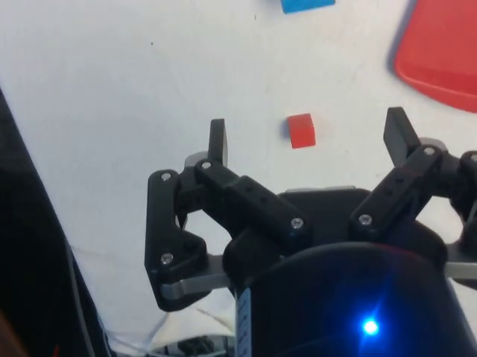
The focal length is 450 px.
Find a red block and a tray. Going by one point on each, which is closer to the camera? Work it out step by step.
Red block: at (301, 131), depth ≈ 54.7 cm
Tray: at (444, 44), depth ≈ 49.6 cm
Depths: 49.6 < 54.7
Closer to the camera: tray
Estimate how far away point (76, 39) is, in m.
0.48
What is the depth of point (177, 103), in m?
0.54
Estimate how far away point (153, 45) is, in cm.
49.1
